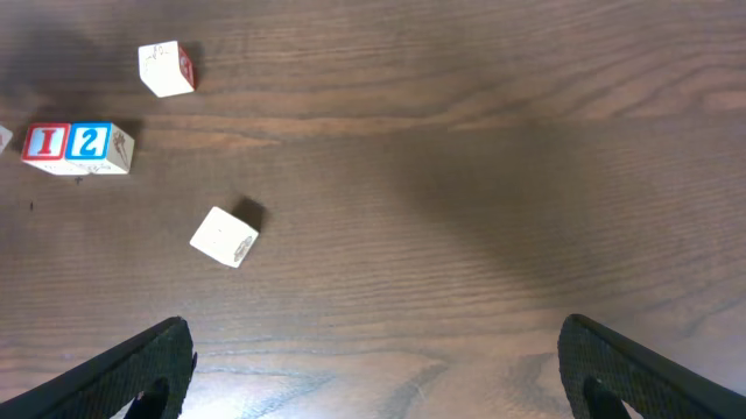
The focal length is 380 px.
Prompt: how should u move the fingers to reach the red-edged block at (48, 135) (side, height, depth)
A: 235 millimetres to the left, 6 millimetres up and 196 millimetres forward B: 235 millimetres to the right, 6 millimetres up and 196 millimetres forward
Response: A

Prompt: How far is the cream cube at (99, 151) from where the fingertips are?
A: 271 millimetres B: 505 millimetres C: 1751 millimetres D: 940 millimetres
Response: A

